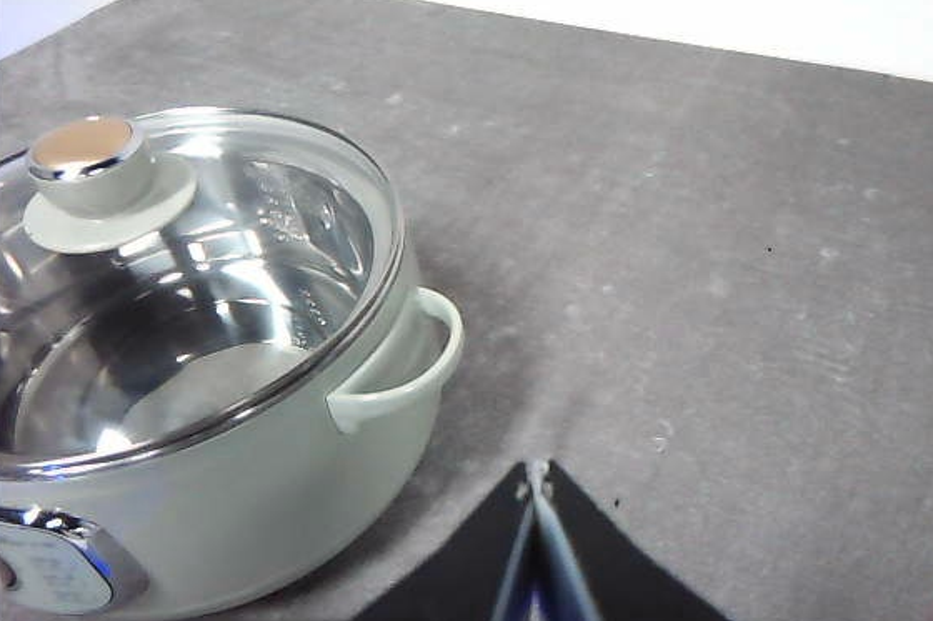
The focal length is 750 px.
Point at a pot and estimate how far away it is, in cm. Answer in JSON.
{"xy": [240, 473], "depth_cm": 29.1}
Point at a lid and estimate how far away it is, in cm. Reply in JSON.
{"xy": [172, 305], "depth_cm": 44.4}
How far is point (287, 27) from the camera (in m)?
0.81
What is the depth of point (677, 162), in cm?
60.9
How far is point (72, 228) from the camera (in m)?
0.31
